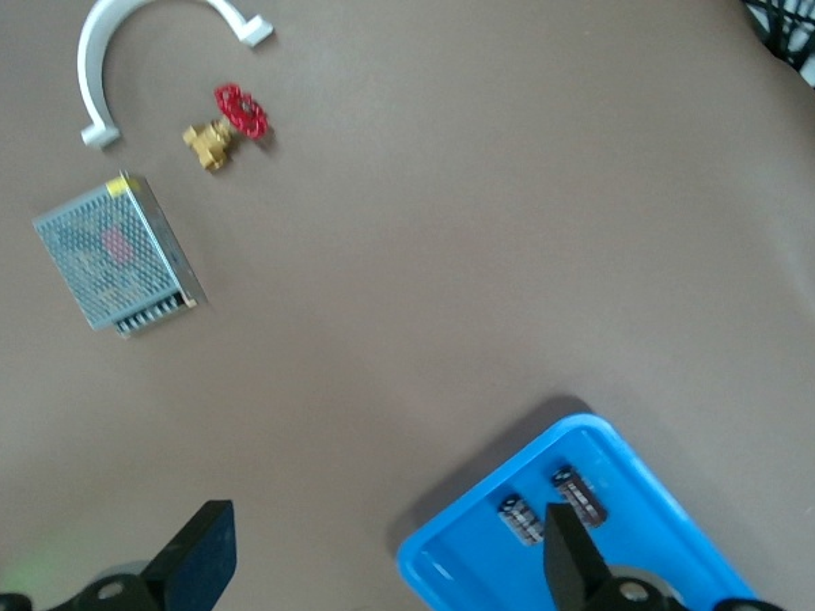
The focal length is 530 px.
Pointing the fingers straight at the red-handled brass valve calls for a shift of fourteen centimetres left and twenty-two centimetres up.
The picture puts the red-handled brass valve at a depth of forty-six centimetres.
